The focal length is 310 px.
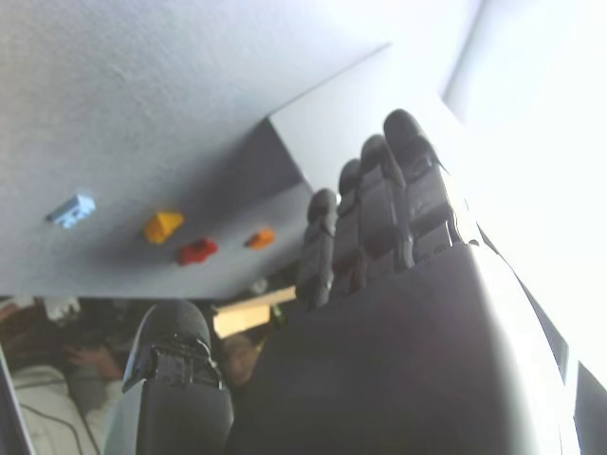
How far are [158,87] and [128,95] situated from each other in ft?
0.066

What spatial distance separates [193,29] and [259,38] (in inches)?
1.85

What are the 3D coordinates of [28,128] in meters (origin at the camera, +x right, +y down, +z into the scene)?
(-0.188, -0.072, 0.193)

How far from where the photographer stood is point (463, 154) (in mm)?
277

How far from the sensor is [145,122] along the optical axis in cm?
23.7

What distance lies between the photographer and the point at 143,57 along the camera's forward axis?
19.2cm

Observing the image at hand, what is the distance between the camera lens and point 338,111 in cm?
29.2

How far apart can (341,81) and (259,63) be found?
0.293ft

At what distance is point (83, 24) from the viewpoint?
0.160m

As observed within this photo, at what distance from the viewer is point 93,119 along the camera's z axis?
0.696ft

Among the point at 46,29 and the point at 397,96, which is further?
the point at 397,96

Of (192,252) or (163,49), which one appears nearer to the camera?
(163,49)

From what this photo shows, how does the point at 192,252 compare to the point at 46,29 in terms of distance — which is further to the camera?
the point at 192,252

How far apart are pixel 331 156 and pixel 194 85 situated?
0.121m

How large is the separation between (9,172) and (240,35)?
0.188m

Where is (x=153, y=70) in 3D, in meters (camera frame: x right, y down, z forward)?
(-0.112, -0.112, 0.203)

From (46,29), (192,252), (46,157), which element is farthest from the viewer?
(192,252)

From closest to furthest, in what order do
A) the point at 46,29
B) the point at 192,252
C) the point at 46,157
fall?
1. the point at 46,29
2. the point at 46,157
3. the point at 192,252

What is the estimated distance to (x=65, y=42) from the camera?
0.162 metres

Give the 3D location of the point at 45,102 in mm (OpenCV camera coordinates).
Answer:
(-170, -85, 185)

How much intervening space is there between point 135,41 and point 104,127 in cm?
7.1

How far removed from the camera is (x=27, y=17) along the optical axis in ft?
0.474

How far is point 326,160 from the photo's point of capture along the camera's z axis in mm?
282
